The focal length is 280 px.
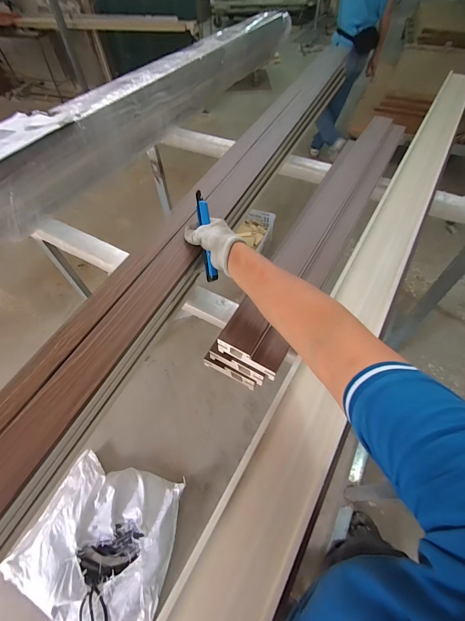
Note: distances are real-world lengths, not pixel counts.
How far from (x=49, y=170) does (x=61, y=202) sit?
10.4cm

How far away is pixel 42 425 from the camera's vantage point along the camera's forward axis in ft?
1.086

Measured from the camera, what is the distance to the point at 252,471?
373mm

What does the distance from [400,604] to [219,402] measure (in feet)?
4.262

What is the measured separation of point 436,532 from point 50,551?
144.5 centimetres

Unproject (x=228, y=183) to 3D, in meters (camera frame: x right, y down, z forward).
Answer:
(-0.008, -0.267, 0.585)

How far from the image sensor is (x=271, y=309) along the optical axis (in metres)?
0.362

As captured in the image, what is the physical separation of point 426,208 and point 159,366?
53.73 inches

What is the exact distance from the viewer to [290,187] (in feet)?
6.693

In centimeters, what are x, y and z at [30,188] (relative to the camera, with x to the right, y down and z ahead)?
(-49.0, -29.6, 67.3)

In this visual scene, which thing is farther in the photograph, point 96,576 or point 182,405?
point 182,405

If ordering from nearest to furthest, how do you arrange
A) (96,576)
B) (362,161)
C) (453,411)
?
(453,411), (362,161), (96,576)

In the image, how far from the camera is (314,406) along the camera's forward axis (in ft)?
1.321

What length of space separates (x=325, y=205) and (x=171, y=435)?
49.54 inches

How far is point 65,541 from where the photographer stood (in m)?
1.069

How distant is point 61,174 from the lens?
0.734 m

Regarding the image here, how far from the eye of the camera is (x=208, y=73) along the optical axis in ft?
3.712

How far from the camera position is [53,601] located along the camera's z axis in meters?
0.987

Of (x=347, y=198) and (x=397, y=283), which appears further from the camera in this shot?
(x=347, y=198)

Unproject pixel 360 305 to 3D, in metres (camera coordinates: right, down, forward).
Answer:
(0.240, -0.008, 0.520)

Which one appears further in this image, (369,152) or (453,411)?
(369,152)

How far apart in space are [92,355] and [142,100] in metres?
0.872

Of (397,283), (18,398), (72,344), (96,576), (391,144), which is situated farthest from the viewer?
(96,576)
